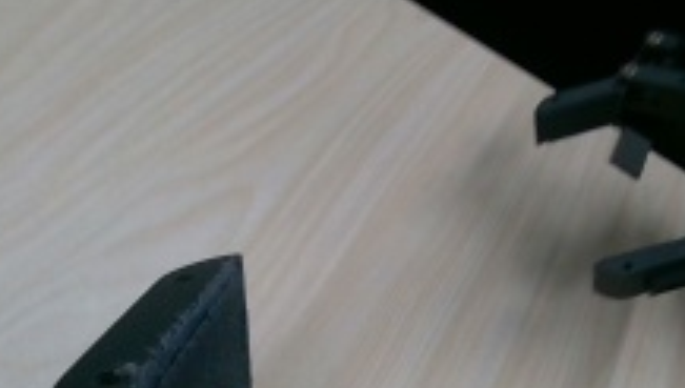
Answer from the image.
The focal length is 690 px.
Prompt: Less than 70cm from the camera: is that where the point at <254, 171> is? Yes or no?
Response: yes

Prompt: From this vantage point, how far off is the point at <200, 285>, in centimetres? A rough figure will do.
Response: about 9cm

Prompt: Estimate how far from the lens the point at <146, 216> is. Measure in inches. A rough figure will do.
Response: about 11in

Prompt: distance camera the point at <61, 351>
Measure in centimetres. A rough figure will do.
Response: about 23cm

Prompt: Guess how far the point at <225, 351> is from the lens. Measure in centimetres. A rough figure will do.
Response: about 9cm

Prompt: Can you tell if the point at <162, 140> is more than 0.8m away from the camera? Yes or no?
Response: no

